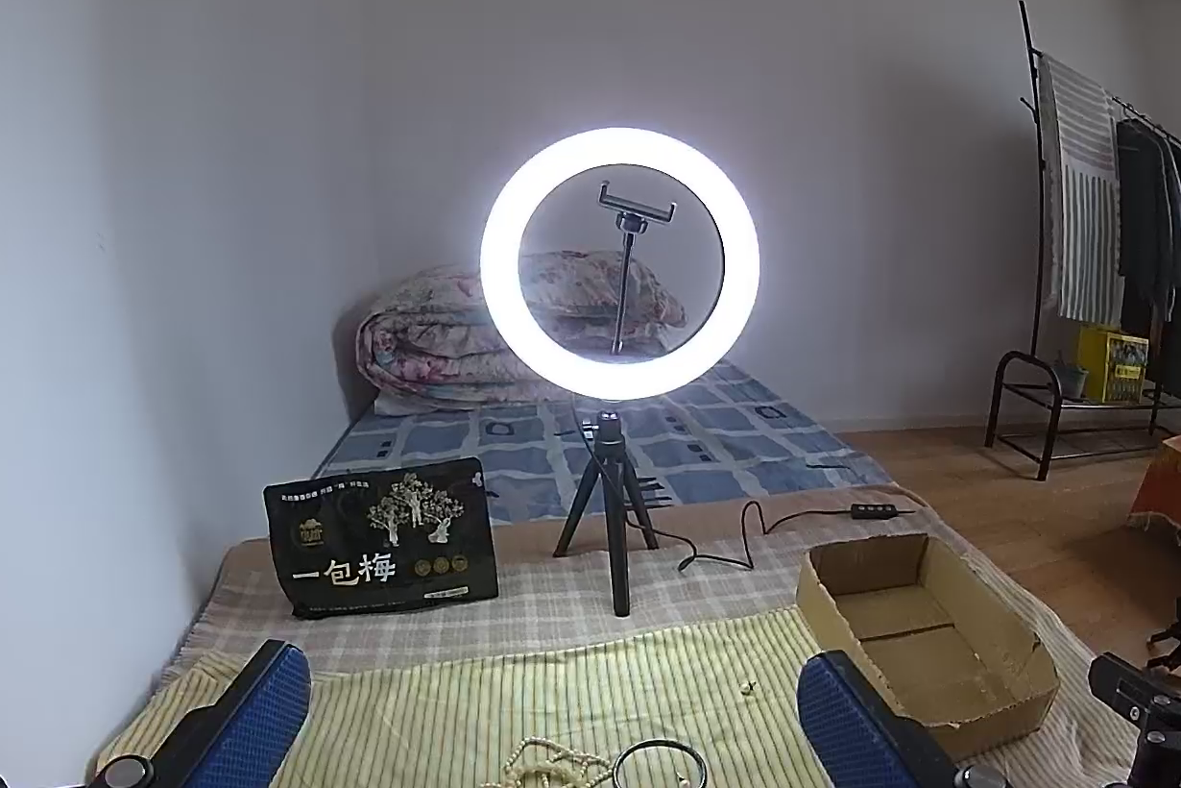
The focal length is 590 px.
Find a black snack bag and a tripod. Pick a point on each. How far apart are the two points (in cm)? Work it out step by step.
Black snack bag: at (382, 540), depth ≈ 59.5 cm
Tripod: at (612, 467), depth ≈ 60.5 cm
Gap in the image plane ≈ 24.9 cm
Depth gap = 60.5 − 59.5 = 1.0 cm
Distance = √(gap in the image plane² + depth gap²) = √(24.9² + 1.0²) = 24.9 cm
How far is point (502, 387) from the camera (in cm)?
132.3
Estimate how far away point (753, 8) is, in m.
1.35
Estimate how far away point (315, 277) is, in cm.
111.5
